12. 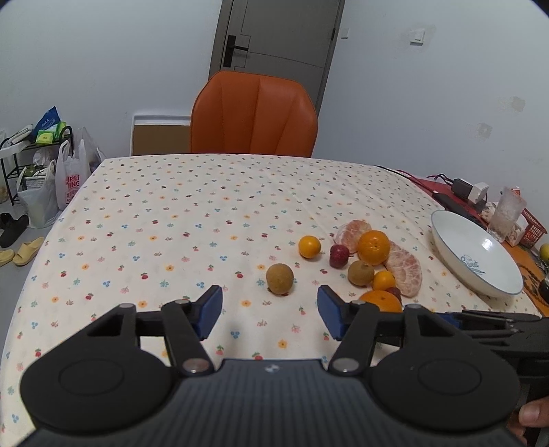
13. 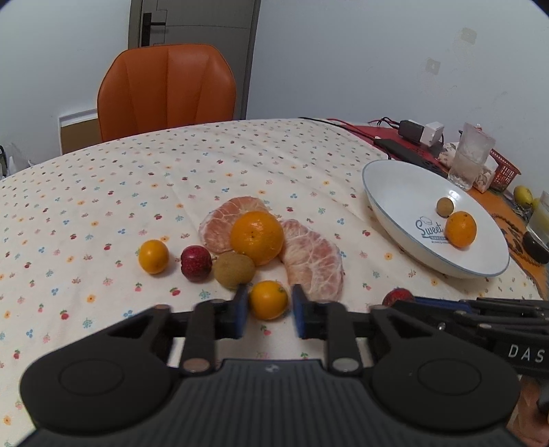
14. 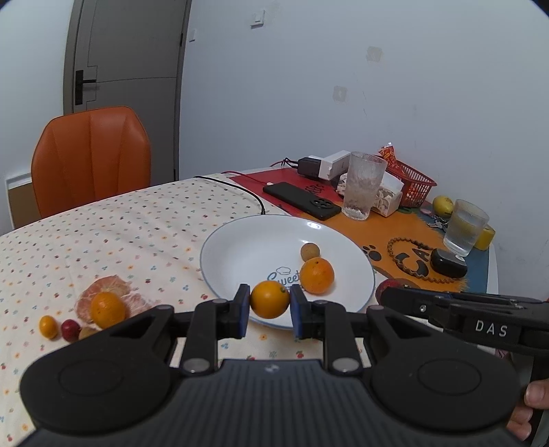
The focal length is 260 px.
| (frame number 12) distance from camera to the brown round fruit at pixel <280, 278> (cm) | 22 |
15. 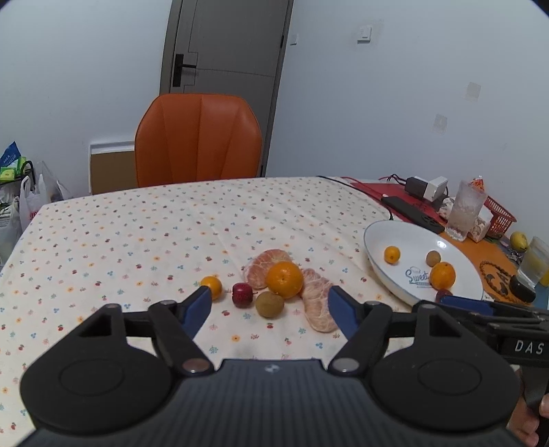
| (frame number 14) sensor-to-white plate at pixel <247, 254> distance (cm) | 33 |
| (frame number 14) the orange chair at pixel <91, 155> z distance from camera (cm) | 74 |
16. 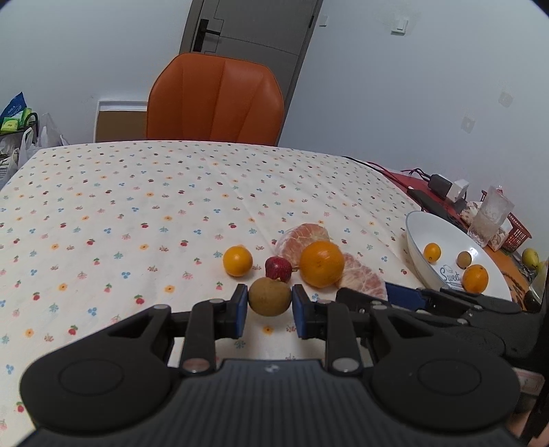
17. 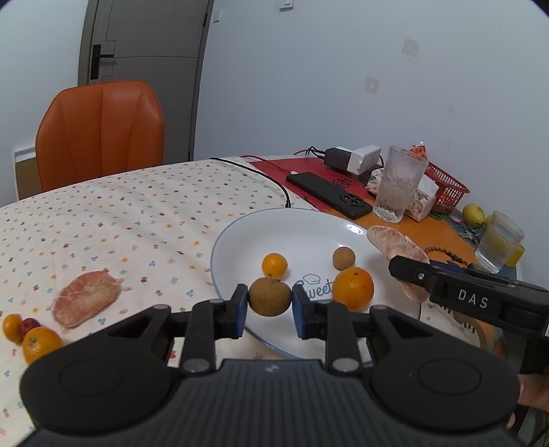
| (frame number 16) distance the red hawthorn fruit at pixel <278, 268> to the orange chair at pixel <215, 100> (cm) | 82 |
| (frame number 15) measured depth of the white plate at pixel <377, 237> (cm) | 36 |
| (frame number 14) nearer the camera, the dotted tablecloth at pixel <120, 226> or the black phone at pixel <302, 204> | dotted tablecloth |
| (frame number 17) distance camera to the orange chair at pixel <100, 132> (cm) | 69 |
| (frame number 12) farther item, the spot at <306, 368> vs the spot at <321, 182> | spot at <321, 182> |
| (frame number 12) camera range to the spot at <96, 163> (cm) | 132 |
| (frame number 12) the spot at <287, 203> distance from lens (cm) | 36 |
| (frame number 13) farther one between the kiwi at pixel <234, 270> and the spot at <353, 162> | spot at <353, 162> |
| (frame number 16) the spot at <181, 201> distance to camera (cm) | 27 |
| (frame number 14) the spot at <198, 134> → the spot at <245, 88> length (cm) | 56 |
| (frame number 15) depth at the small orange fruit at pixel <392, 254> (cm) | 33 |
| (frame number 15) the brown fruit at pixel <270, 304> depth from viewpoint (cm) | 23 |
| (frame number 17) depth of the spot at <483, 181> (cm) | 52 |
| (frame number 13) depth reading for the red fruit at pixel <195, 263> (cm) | 16 |
